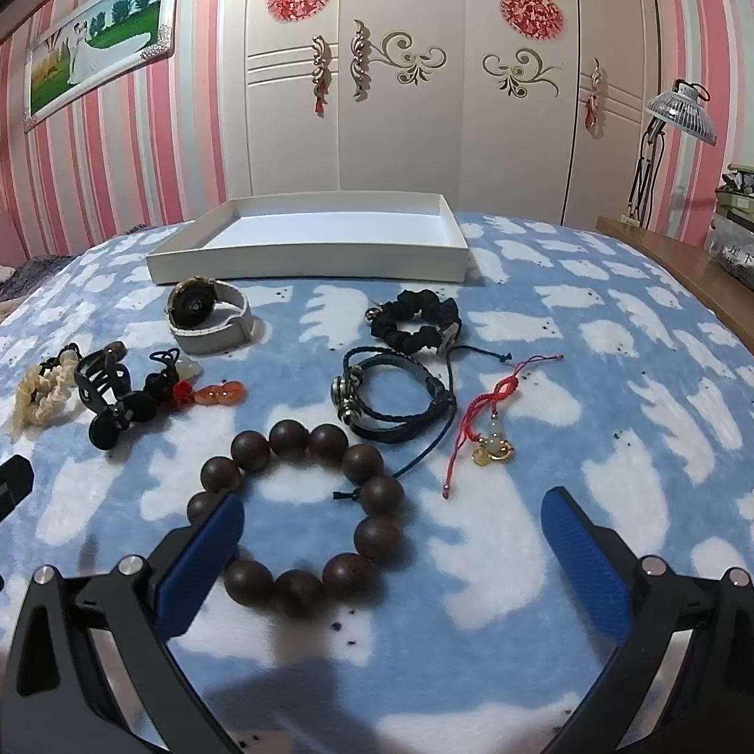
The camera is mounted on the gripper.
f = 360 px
Does the black scrunchie have a width larger than 10 centimeters? -> No
Estimate the camera's range to the black scrunchie. In cm, please. -> 23.9 centimeters
